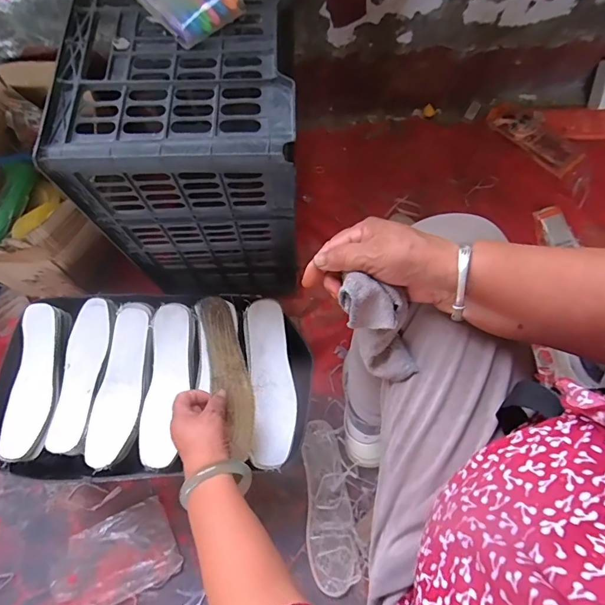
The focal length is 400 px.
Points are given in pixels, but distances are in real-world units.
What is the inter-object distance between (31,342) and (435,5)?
3.127 ft

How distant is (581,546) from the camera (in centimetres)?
18.9

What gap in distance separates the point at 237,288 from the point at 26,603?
653 mm

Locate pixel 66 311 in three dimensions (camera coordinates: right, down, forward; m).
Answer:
(-0.414, 0.015, 0.668)

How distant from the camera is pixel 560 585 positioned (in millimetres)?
179

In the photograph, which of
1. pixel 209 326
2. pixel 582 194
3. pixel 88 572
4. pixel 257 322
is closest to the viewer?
pixel 209 326

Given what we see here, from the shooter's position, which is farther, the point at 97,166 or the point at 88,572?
the point at 88,572

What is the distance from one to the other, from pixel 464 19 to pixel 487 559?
3.088ft

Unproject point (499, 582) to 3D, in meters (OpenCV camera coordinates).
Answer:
(0.089, 0.128, 0.196)

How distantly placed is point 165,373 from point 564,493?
0.517 meters

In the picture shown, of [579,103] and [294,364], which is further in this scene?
[579,103]

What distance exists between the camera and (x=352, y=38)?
0.791 m

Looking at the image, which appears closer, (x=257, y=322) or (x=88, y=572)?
(x=257, y=322)

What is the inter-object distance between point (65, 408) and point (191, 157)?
0.443 metres

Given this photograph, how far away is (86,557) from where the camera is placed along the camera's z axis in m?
0.691

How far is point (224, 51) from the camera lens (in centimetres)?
44.7

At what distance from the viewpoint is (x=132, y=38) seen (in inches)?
17.61

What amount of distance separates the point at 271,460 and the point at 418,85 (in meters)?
0.899

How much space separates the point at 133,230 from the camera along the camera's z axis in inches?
22.17

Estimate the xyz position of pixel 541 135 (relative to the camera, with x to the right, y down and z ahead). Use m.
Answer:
(0.552, -0.392, 0.950)

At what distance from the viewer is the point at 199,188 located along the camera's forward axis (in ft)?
1.522

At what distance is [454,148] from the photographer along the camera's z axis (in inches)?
36.95

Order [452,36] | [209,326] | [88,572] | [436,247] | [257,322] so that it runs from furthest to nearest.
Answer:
[452,36] → [88,572] → [257,322] → [209,326] → [436,247]
